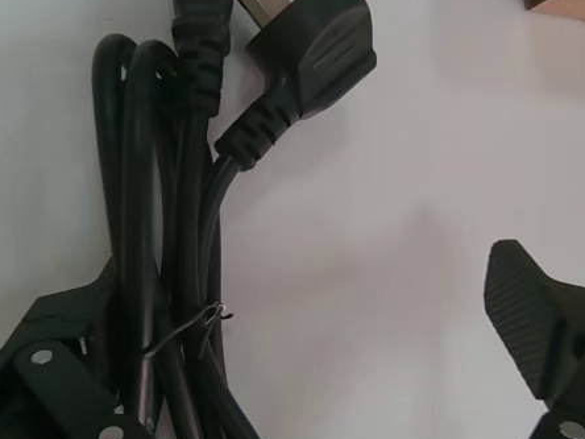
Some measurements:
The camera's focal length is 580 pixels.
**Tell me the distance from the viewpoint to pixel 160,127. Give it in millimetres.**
143 mm

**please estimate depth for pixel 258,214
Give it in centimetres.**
16 cm

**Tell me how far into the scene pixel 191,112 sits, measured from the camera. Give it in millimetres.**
140 mm

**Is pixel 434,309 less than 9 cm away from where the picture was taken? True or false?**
False

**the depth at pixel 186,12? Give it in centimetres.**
14 cm

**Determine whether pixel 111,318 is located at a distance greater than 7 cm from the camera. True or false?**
True

